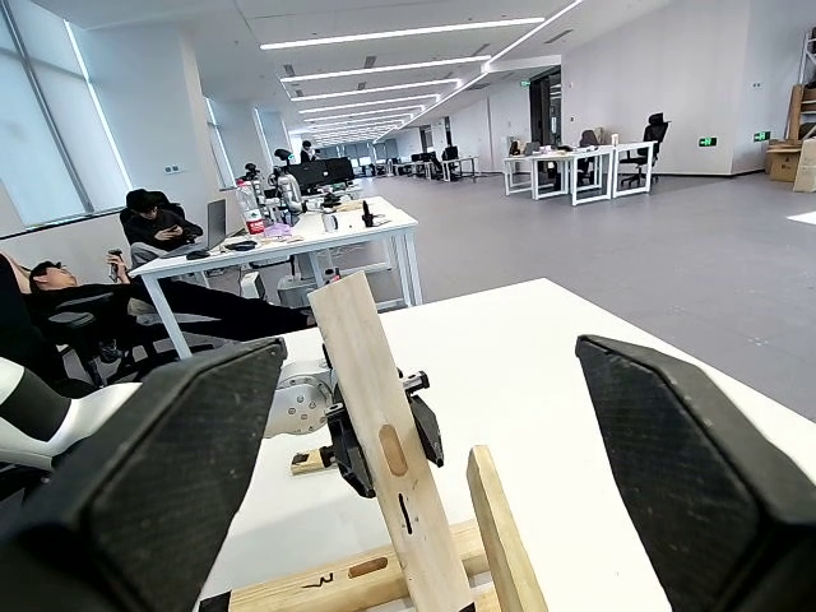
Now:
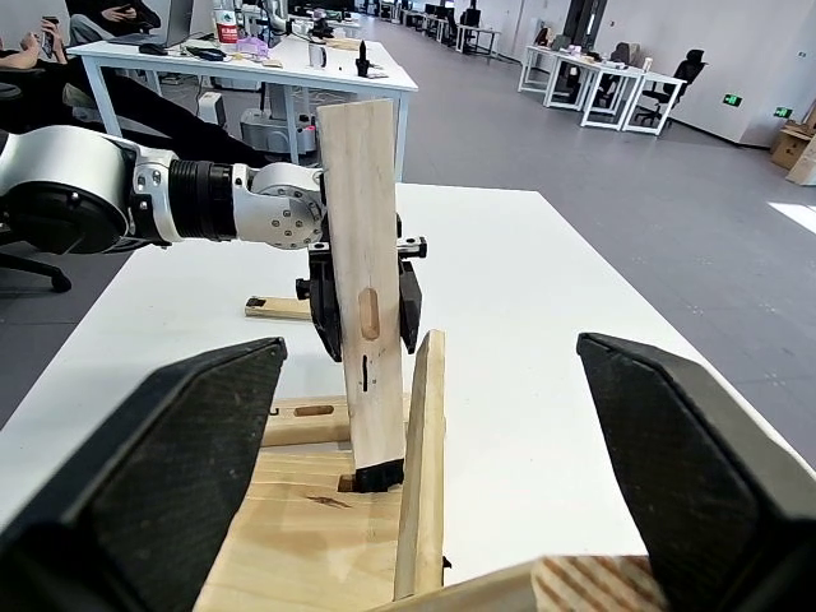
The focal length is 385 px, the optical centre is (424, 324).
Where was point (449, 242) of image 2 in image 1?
[474, 350]
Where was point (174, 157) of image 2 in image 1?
hidden
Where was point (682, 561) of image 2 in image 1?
on the gripper
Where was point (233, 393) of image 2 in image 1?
on the gripper
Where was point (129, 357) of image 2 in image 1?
hidden
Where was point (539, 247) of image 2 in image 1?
[562, 332]
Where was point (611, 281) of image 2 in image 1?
hidden
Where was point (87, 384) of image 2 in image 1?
hidden
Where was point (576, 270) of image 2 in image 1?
hidden
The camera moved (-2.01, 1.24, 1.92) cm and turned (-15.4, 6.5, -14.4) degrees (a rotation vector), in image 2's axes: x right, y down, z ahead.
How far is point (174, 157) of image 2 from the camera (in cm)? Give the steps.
Match in image 1: hidden, so can't triangulate
Depth: about 28.0 cm
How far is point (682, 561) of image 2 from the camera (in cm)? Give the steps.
Match in image 1: it moves with the camera, so can't triangulate
Depth: about 6.2 cm
